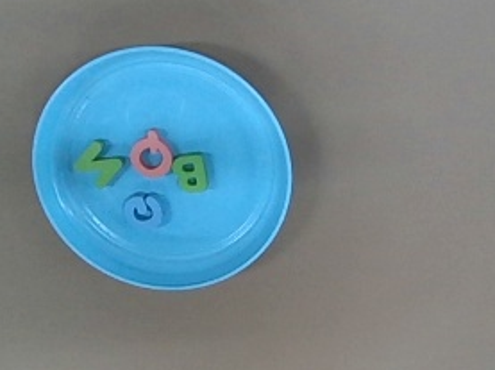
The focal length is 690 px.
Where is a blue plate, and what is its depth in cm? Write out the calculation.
Location: (184, 227)
Edges: (33, 168), (290, 168)
Apparent span = 290 - 33 = 257 px
True span ≈ 19.6 cm
Depth = focal length * true span / apparent span = 690 * 19.6 / 257 = 52.6 cm
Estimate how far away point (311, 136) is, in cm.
54.1
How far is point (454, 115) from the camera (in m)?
0.534
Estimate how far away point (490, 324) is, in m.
0.596
